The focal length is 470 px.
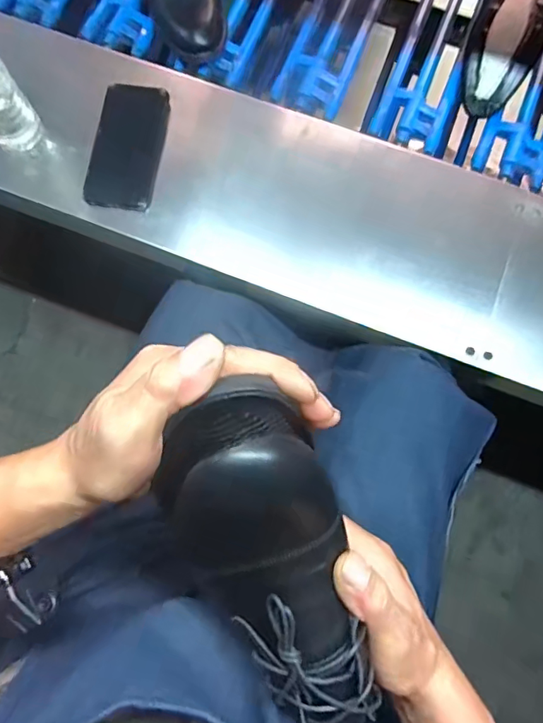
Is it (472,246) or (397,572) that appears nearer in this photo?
(397,572)

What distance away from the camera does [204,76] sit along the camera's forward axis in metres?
0.668

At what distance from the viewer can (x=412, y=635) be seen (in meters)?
0.259

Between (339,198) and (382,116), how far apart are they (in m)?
0.203

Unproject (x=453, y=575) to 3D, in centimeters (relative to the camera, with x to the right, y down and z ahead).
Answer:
(50.8, 59.6, 131.3)

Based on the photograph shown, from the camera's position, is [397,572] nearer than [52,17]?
Yes

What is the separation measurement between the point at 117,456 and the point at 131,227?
1.392ft

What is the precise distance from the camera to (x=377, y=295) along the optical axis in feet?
1.815

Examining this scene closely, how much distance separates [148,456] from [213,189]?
439 mm

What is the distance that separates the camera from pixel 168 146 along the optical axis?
588mm

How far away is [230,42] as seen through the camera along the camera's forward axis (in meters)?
0.670

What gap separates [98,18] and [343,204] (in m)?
0.488

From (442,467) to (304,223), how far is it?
0.319m

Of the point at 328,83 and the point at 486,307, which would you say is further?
the point at 328,83

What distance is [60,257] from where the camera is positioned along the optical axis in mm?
1391

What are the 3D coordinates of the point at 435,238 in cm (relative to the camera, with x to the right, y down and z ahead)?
(19.3, -14.4, 55.1)

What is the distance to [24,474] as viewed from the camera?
0.793 ft

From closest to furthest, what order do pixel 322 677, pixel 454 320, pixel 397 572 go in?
pixel 322 677, pixel 397 572, pixel 454 320

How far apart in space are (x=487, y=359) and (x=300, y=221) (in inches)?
10.62

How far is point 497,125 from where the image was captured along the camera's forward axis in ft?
2.090

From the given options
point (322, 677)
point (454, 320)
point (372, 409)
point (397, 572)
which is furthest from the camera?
point (454, 320)

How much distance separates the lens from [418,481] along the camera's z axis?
457 mm

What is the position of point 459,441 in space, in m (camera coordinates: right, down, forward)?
(0.200, 0.086, 0.500)
